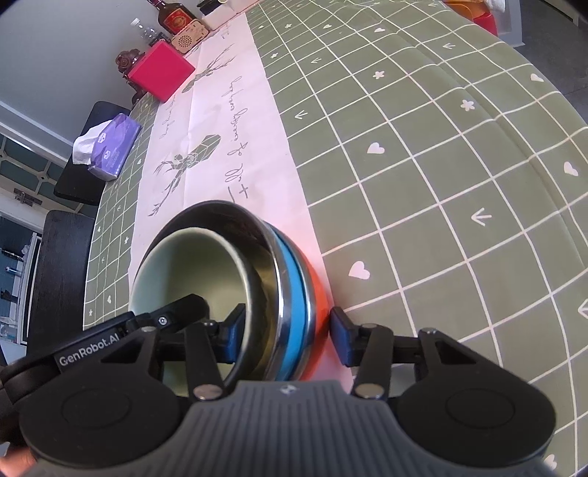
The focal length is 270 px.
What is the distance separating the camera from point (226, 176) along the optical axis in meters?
0.305

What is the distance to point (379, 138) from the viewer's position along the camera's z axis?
217 mm

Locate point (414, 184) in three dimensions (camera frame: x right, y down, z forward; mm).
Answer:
(94, -47, 189)

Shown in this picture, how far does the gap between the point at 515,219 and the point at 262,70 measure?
0.385 metres

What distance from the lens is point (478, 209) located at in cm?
15.8

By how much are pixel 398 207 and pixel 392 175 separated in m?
0.029

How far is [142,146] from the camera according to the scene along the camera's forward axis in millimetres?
513

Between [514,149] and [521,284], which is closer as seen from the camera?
[521,284]

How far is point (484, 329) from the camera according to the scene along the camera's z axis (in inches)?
5.28

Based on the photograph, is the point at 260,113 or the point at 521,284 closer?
the point at 521,284

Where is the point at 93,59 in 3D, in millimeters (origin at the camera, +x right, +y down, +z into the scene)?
(-703, -678, 620)

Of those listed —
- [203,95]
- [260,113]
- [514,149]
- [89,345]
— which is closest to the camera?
[89,345]

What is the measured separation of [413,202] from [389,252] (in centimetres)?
4.2

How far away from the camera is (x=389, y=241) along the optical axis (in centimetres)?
18.7

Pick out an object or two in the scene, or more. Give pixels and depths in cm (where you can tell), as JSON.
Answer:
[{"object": "blue bowl", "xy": [294, 292], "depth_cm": 11.7}, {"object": "steel bowl", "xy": [227, 215]}, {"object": "green bowl", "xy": [191, 264], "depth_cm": 16.0}]

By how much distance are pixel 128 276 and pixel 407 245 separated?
1.226 feet

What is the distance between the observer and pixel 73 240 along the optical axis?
1.644 ft

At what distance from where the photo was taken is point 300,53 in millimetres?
326
